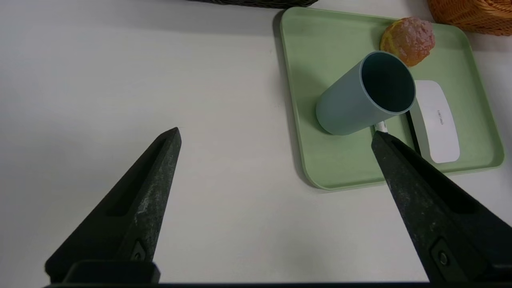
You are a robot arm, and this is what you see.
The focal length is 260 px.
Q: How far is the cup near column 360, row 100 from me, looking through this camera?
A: Around 26.4 centimetres.
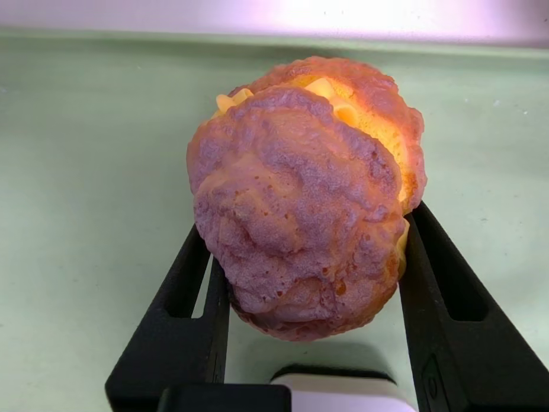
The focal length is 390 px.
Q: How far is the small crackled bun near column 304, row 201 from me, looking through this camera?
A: Around 9.5 centimetres.
